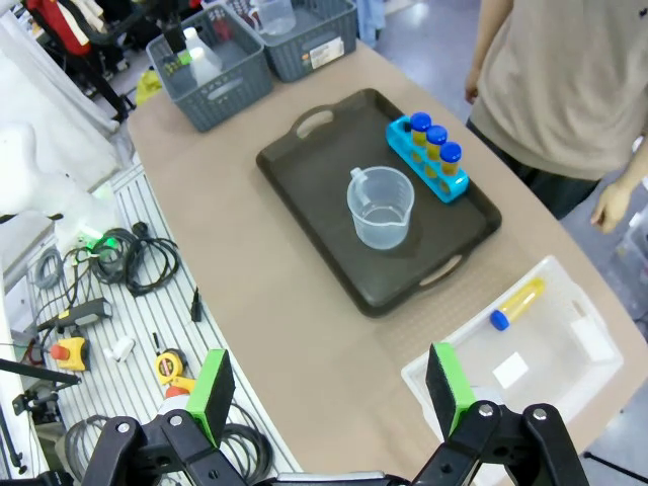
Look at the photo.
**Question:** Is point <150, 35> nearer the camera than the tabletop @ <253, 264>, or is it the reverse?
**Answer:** The tabletop @ <253, 264>.

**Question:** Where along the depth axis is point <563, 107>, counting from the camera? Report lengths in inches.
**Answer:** 21.8 inches.

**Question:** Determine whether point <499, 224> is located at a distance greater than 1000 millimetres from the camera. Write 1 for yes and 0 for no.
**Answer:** 0

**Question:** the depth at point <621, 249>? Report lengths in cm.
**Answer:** 131.6 centimetres.

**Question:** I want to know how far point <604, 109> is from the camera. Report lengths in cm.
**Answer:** 49.5 centimetres.

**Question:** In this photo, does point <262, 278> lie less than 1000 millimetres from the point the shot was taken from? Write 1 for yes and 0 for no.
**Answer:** 1

